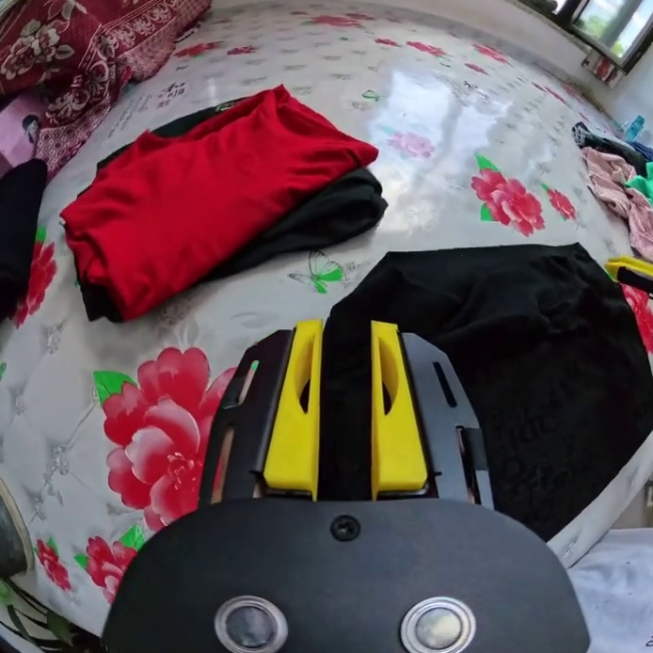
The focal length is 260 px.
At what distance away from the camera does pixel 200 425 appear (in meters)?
0.23

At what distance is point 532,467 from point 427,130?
1.835 feet

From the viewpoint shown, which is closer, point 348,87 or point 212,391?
point 212,391

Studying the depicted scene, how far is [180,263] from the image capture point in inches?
9.15

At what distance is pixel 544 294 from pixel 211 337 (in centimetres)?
41.5

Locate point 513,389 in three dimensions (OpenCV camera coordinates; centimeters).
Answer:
(20.8, 7.2, 24.5)

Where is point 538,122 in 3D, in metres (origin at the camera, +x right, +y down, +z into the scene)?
(0.621, -0.617, 0.480)

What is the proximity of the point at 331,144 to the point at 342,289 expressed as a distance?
0.613ft

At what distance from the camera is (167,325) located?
25.4cm

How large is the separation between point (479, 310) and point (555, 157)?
0.59 m

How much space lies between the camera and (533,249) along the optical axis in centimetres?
30.9

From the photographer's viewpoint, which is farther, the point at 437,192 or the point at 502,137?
the point at 502,137

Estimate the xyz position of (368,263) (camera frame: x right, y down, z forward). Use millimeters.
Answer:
(46, -70, 289)

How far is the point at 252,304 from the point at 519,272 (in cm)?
33.6

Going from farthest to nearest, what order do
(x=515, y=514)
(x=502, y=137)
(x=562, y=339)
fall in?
1. (x=502, y=137)
2. (x=562, y=339)
3. (x=515, y=514)

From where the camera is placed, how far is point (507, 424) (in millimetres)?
240

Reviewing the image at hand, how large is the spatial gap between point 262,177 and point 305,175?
49mm

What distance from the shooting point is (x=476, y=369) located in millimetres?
244

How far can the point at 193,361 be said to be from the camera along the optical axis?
9.67 inches

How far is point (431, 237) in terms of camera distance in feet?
1.01

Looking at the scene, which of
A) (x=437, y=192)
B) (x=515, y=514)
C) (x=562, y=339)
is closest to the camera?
(x=515, y=514)

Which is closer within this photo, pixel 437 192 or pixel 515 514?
pixel 515 514

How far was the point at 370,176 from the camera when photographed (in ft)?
0.96
